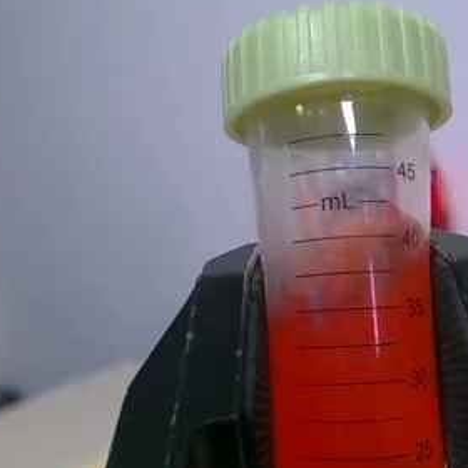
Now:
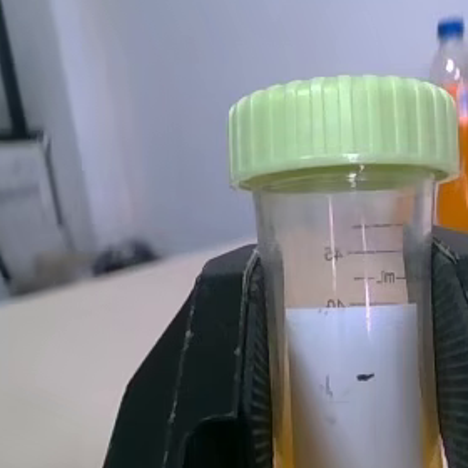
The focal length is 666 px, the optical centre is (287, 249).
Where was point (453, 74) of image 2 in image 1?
hidden
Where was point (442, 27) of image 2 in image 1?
hidden
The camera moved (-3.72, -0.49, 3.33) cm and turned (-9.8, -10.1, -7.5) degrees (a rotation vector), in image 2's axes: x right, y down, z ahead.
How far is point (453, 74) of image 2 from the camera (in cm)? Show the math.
In image 1: hidden, so can't triangulate
Depth by eye ≈ 74.8 cm
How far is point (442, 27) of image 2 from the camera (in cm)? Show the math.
In image 1: hidden, so can't triangulate
Depth by eye ≈ 74.8 cm
